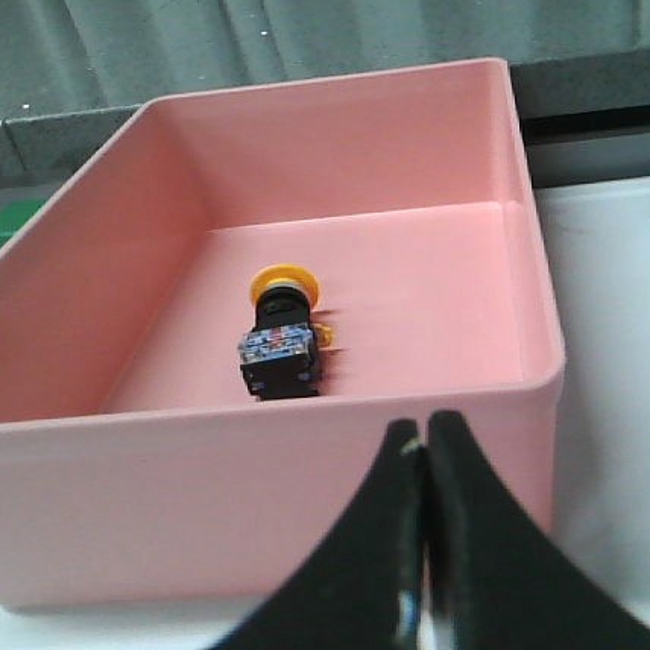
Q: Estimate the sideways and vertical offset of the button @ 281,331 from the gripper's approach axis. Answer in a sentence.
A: You'd move 0.070 m left and 0.084 m down.
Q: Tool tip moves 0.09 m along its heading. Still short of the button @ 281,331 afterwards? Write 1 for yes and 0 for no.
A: 1
